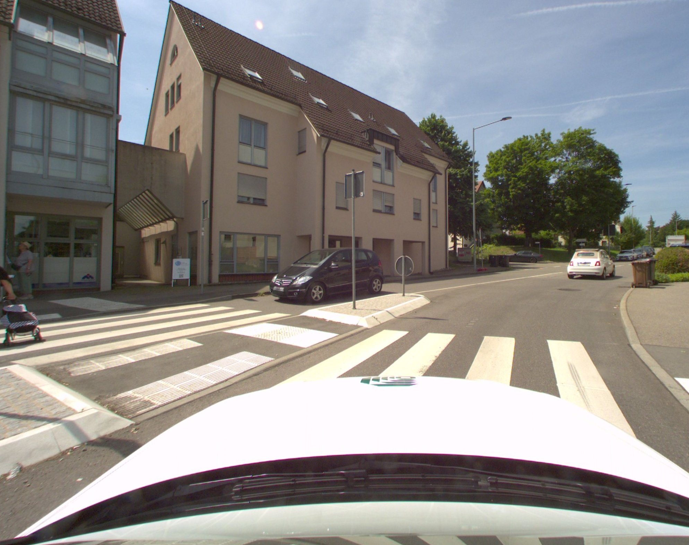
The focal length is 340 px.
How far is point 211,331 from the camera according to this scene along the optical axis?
6470mm

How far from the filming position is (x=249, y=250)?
54.1ft

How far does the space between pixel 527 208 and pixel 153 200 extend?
4414 cm

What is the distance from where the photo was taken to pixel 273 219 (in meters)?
17.1

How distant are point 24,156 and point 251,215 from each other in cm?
749

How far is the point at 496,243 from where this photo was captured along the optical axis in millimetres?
48570

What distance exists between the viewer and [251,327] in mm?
6683

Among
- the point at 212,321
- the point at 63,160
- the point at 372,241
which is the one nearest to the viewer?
the point at 212,321

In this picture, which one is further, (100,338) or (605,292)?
(605,292)

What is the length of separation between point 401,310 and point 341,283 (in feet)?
8.80

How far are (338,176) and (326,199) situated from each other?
1473 millimetres

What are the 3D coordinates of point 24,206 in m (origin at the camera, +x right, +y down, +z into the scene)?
(-10.00, -2.13, 11.87)

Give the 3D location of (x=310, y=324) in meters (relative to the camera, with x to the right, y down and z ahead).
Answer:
(-0.63, 1.00, 6.90)

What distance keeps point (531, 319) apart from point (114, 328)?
329 inches

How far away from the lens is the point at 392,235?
788 inches

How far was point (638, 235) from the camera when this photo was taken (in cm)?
6116

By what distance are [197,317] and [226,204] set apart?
883 centimetres

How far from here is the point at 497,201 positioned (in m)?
43.6

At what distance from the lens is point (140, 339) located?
243 inches

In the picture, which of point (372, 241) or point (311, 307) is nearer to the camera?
point (311, 307)

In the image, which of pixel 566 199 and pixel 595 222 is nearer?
pixel 566 199

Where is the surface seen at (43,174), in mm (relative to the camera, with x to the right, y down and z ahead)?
(-8769, -2903, 10906)

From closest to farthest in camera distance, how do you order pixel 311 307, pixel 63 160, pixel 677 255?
pixel 311 307 < pixel 63 160 < pixel 677 255
